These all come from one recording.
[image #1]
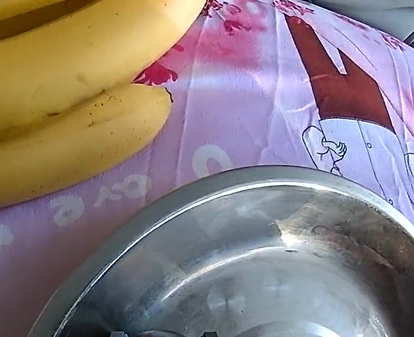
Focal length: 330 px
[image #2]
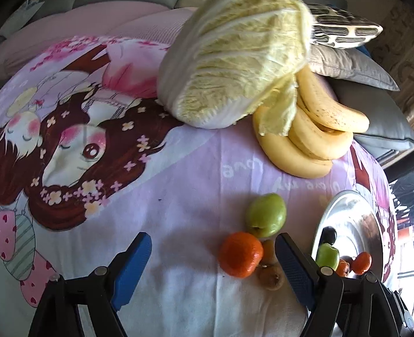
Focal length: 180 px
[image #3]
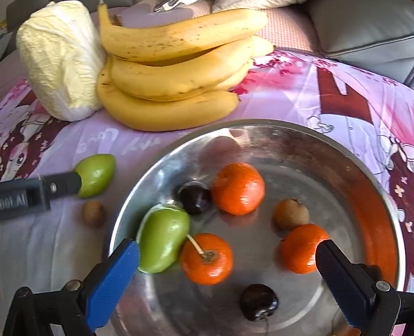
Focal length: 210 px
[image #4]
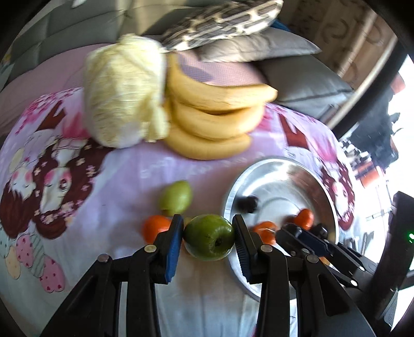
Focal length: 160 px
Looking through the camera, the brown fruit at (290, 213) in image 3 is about 0.144 m away.
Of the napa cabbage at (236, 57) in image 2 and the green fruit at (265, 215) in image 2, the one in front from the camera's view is the napa cabbage.
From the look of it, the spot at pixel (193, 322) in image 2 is 0.109 m from the camera.
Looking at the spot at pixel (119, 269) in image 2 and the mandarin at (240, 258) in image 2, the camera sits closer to the spot at pixel (119, 269) in image 2.
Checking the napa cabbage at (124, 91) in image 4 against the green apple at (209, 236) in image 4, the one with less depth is the green apple.
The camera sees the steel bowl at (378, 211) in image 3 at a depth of 0.129 m.
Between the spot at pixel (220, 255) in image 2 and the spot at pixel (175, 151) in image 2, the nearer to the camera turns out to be the spot at pixel (220, 255) in image 2.
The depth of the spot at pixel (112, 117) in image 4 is 0.141 m.
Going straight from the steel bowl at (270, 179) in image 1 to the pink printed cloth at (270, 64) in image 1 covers 0.118 m.
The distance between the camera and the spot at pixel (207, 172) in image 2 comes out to 0.178 m.
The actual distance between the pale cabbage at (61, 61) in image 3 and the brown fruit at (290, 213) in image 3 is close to 0.251 m.
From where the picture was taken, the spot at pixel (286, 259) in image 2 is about 0.085 m away.
